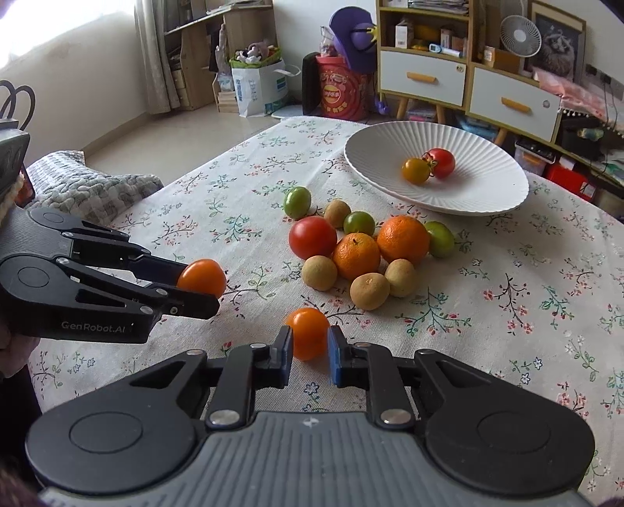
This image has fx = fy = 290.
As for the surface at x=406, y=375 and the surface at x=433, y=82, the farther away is the surface at x=433, y=82.
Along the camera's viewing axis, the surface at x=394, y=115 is 45 in out.
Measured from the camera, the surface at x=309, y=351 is 6 in away.
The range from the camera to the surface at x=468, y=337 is 7 in.
